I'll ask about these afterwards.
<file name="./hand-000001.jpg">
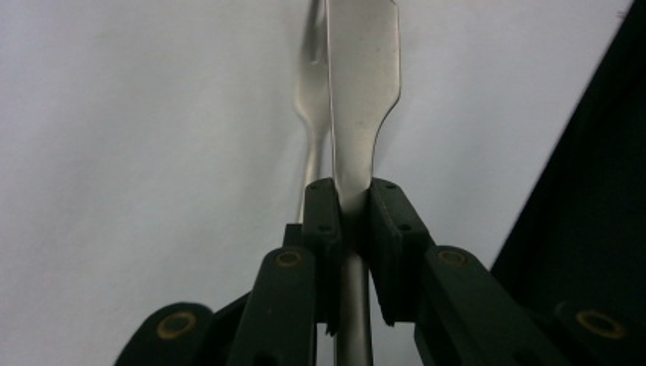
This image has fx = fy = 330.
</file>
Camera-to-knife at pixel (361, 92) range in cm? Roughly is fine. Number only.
8
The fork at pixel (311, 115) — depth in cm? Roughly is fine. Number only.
14
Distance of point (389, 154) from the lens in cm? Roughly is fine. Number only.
14
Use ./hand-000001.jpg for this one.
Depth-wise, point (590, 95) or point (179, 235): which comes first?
point (179, 235)
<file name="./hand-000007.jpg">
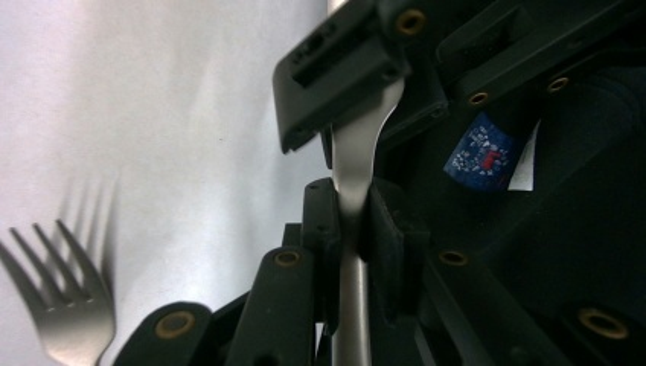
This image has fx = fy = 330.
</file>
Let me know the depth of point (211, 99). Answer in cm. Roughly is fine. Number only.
14
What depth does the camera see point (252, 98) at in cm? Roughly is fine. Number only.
14
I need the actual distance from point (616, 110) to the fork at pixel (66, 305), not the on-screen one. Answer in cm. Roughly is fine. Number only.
26
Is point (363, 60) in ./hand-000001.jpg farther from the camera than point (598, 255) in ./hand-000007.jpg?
No
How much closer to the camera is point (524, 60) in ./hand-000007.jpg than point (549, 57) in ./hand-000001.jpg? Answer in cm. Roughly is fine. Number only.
6
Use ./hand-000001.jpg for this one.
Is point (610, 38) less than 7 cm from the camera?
No
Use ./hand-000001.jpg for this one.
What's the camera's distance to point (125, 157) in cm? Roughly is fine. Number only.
13
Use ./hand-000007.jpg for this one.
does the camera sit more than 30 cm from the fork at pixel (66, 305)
No
